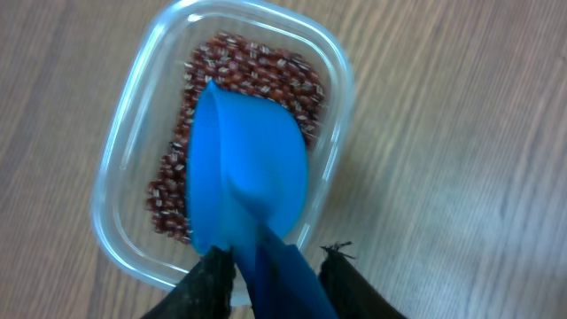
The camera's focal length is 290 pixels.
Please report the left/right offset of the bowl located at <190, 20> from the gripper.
50 millimetres left

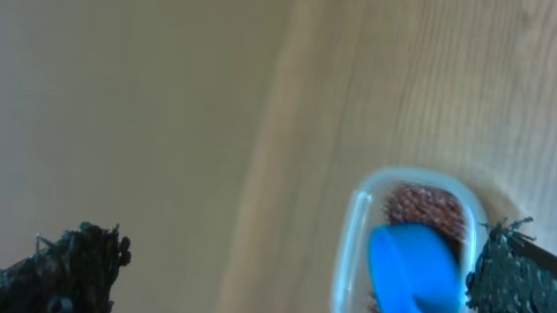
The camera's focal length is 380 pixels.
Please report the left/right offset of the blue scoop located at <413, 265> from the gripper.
79 millimetres right

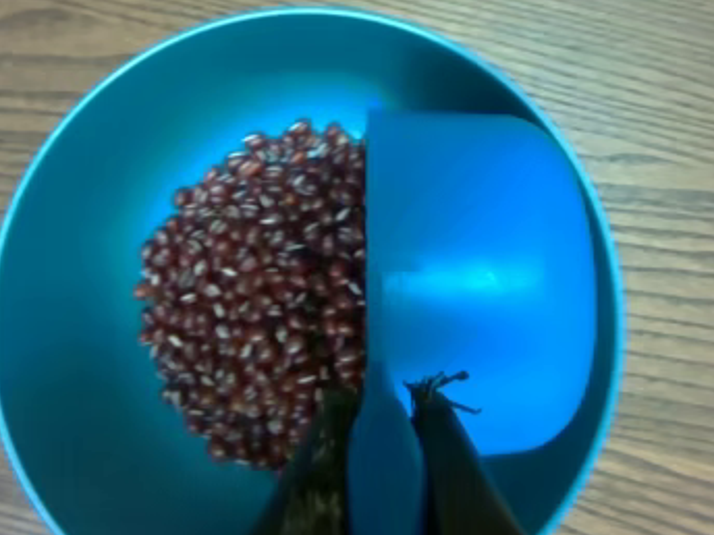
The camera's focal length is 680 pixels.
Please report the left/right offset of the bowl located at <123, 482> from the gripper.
83 millimetres left

